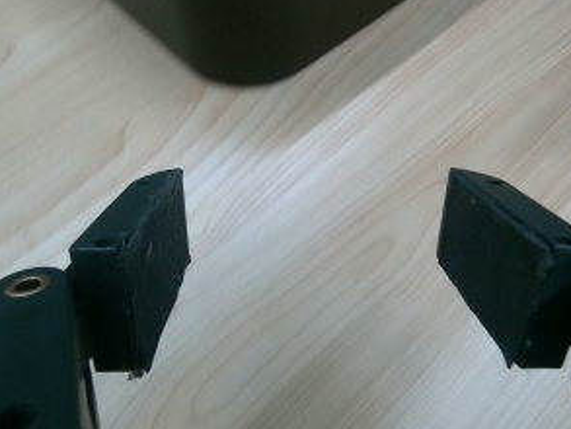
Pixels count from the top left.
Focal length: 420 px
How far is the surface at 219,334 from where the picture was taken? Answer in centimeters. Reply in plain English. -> The surface at 219,334 lies at roughly 16.4 centimetres from the camera.
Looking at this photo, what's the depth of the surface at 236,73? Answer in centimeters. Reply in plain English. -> Relative to the camera, the surface at 236,73 sits at a depth of 21.0 centimetres.
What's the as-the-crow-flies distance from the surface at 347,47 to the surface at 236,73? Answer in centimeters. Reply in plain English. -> A string stretched from the surface at 347,47 to the surface at 236,73 would measure 6.8 centimetres.
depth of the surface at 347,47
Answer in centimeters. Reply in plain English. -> The estimated depth of the surface at 347,47 from the camera is 23.6 centimetres.
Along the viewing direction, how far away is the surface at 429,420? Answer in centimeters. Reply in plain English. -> The range from the camera to the surface at 429,420 is 15.0 centimetres.
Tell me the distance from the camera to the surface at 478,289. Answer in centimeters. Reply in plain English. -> In camera coordinates, the surface at 478,289 has a depth of 9.1 centimetres.
